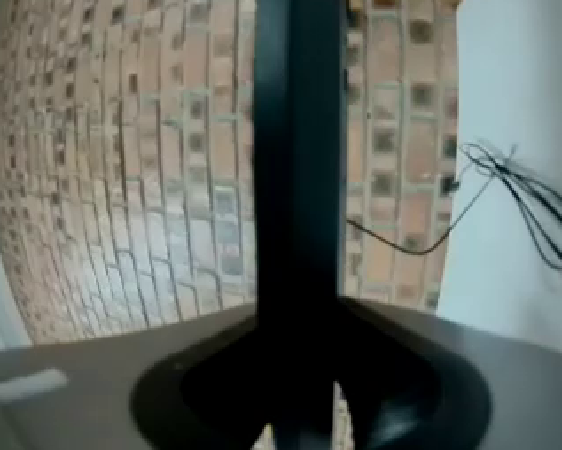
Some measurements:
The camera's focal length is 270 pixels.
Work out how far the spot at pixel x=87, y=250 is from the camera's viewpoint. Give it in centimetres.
That's 70.9 centimetres.
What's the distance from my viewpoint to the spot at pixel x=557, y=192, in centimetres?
I'd say 15.5 centimetres.
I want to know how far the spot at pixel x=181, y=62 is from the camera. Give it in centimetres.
Around 45.9 centimetres.
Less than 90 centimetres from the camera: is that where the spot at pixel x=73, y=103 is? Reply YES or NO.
YES
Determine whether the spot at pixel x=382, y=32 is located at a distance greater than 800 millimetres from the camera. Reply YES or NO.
NO
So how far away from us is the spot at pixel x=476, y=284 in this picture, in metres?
0.319 metres or so.
